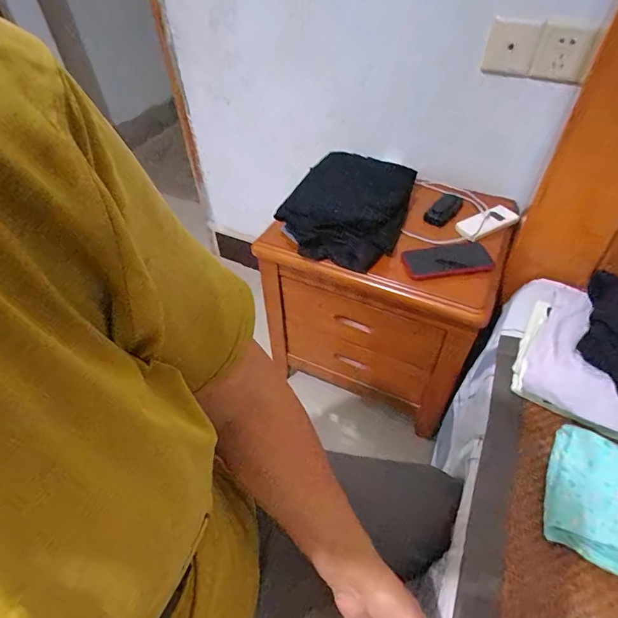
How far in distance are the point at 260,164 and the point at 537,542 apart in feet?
3.772

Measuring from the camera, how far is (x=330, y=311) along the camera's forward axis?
89.9cm

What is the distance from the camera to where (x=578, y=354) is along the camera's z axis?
0.506 meters

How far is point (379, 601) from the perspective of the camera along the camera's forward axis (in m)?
0.367

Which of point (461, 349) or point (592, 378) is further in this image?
point (461, 349)

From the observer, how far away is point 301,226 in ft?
2.690

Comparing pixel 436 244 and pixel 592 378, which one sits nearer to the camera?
pixel 592 378

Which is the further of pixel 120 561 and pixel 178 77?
pixel 178 77

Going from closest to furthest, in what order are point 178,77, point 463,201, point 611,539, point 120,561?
1. point 120,561
2. point 611,539
3. point 463,201
4. point 178,77

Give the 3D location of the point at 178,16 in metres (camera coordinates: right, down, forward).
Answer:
(-0.345, -0.776, 1.064)

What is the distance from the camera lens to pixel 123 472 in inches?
7.09

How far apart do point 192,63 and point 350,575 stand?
4.126 ft

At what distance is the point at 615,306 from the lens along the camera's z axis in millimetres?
511

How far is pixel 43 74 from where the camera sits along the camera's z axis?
0.522ft

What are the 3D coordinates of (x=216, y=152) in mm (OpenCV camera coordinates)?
(-292, -494, 1263)

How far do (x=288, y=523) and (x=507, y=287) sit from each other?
892 mm

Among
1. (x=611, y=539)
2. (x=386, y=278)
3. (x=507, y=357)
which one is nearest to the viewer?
(x=611, y=539)

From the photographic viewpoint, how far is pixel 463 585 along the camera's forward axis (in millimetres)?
451

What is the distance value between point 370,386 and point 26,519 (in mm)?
920

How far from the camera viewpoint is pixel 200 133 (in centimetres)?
122.9

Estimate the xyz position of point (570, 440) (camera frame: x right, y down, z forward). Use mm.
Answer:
(320, 161, 489)

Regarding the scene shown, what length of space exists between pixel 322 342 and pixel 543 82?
27.57 inches

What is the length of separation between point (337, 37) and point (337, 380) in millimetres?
812
